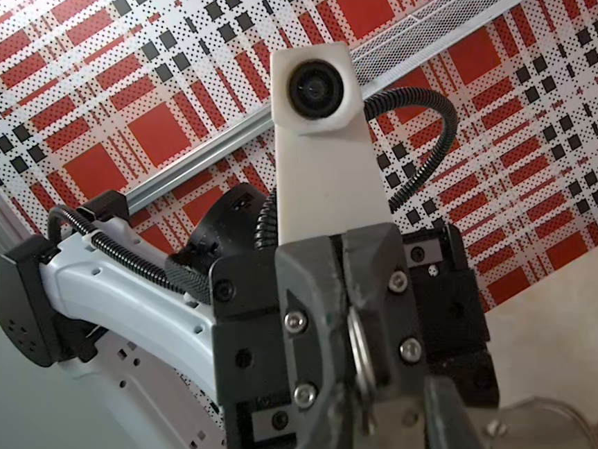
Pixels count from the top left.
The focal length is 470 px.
which one closer to camera, the point at (282,40) or the point at (62,193)? -> the point at (282,40)
Give an estimate of the distance between the point at (31,125) and the point at (62,193). -> 10.5 cm
depth from camera for the point at (456,410) -> 8.4 cm
What depth does the camera see the point at (536,101) at? -> 67.4 cm
